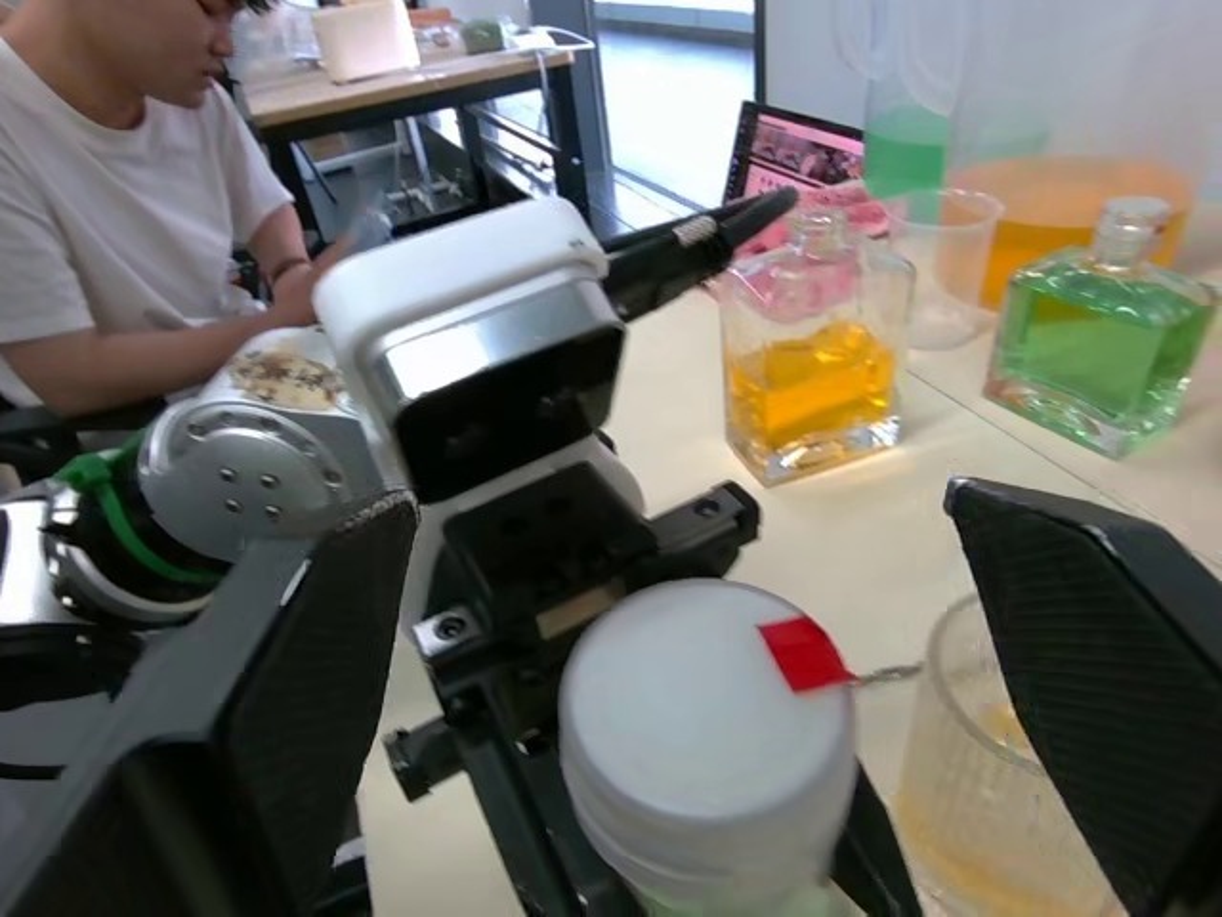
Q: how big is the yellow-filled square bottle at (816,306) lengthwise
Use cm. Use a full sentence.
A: Tip to tip, the yellow-filled square bottle at (816,306) measures about 14.3 cm.
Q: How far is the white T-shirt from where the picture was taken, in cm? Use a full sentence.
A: The white T-shirt sits 84.5 cm from the camera.
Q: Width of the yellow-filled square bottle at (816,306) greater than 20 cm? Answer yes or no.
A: no
